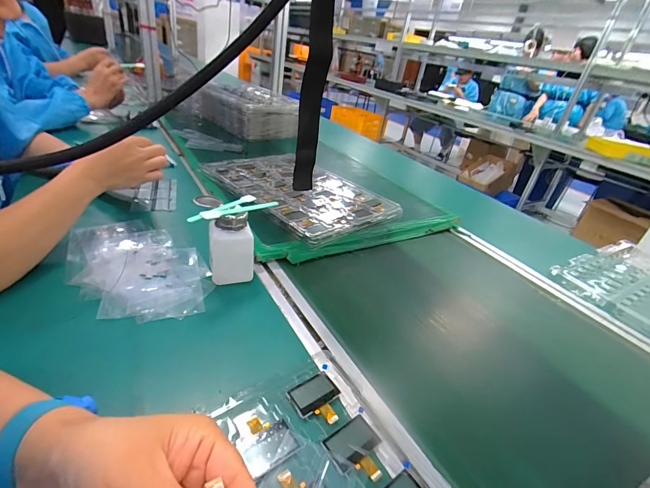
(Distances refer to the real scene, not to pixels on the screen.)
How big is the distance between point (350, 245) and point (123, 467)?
44.5 centimetres

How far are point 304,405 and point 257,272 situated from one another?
0.707 feet

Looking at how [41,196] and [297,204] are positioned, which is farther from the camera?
[297,204]

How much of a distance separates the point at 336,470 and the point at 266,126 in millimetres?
893

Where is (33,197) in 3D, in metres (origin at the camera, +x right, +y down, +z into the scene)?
(-0.361, -0.057, 0.409)

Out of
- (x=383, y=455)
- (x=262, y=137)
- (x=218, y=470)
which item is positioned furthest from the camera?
(x=262, y=137)

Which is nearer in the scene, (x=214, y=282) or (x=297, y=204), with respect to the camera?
(x=214, y=282)

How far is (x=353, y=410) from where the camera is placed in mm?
316

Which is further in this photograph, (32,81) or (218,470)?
(32,81)

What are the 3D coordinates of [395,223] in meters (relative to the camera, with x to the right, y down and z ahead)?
(0.140, -0.041, 0.656)

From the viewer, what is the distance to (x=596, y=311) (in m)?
0.53

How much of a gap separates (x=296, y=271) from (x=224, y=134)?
0.67 metres

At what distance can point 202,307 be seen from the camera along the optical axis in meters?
0.40

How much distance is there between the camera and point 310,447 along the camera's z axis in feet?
0.92

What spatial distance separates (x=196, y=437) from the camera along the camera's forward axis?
195 millimetres

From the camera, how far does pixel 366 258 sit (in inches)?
22.29

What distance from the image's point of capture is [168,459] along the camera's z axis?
0.18m

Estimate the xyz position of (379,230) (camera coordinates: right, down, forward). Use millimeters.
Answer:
(102, -26, 623)

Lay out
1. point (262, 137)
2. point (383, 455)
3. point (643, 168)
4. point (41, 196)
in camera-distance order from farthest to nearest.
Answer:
1. point (643, 168)
2. point (262, 137)
3. point (41, 196)
4. point (383, 455)

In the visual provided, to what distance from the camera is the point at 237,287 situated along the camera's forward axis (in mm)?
441

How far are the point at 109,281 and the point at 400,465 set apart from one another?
386 mm

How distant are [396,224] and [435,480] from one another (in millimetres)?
450

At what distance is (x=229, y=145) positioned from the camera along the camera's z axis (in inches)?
36.14
